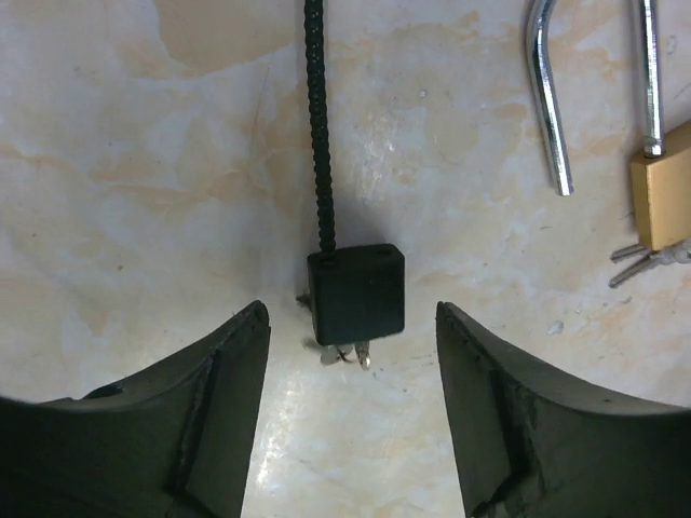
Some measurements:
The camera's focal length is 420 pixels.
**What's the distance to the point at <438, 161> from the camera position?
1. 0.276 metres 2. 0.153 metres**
2. 0.153 metres

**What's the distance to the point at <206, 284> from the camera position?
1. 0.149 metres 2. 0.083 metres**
1. 0.149 metres

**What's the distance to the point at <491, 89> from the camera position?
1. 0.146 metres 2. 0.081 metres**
1. 0.146 metres

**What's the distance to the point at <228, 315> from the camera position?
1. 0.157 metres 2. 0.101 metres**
1. 0.157 metres

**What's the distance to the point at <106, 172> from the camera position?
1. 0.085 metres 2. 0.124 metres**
2. 0.124 metres

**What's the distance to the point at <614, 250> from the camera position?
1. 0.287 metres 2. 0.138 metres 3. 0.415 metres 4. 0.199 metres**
4. 0.199 metres

